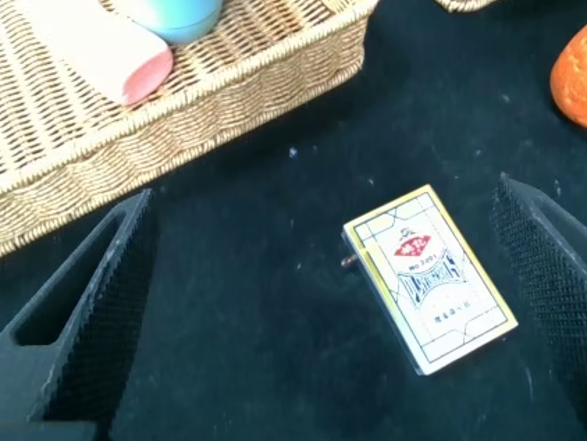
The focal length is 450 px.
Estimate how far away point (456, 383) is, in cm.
25.9
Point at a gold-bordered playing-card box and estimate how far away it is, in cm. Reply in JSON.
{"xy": [447, 310], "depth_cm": 25.5}
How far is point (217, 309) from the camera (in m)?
0.28
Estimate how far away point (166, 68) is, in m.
0.31
